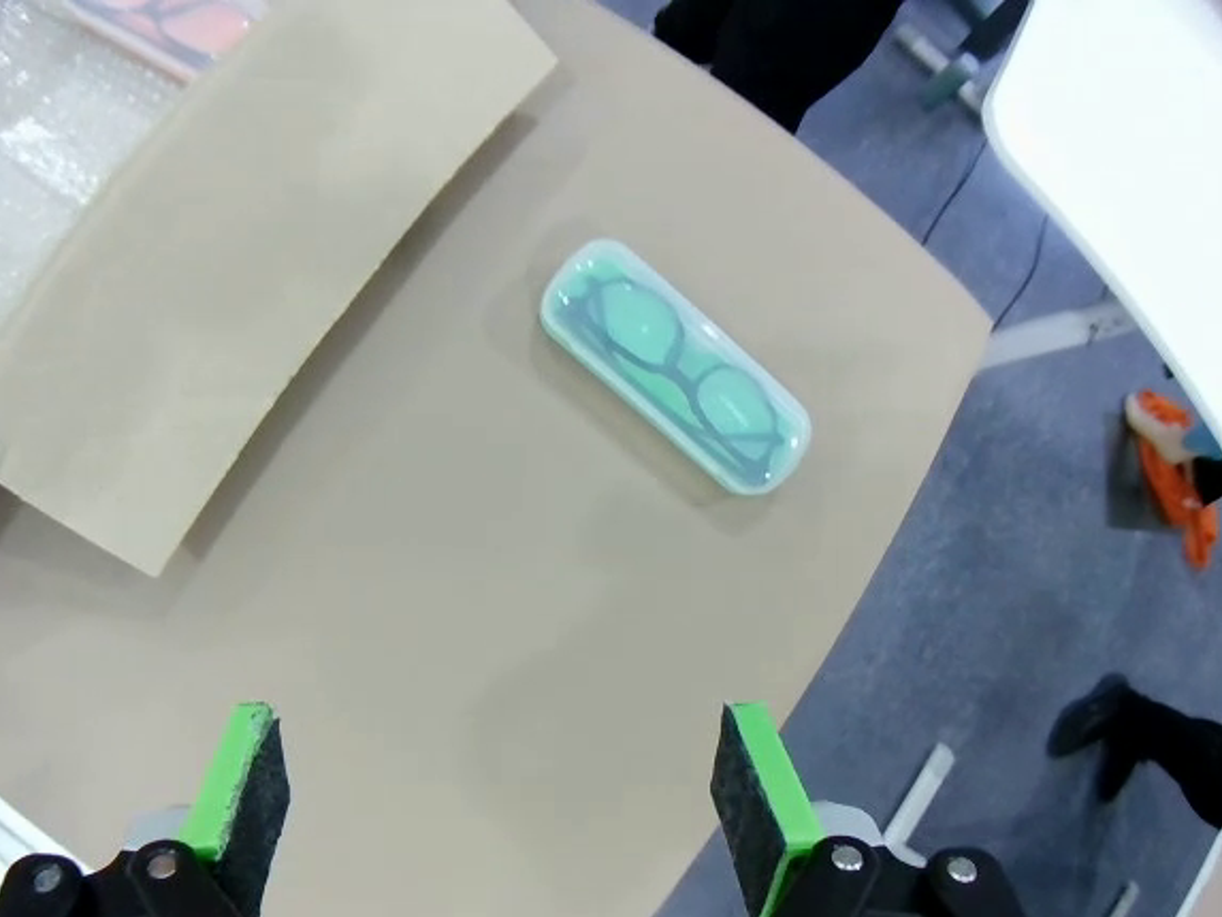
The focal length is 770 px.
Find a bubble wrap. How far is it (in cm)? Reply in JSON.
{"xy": [30, 111], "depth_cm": 33.8}
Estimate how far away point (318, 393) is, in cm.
38.0
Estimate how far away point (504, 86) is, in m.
0.358
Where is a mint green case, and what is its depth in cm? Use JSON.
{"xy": [619, 318], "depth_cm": 38.1}
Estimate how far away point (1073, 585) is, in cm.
152.4
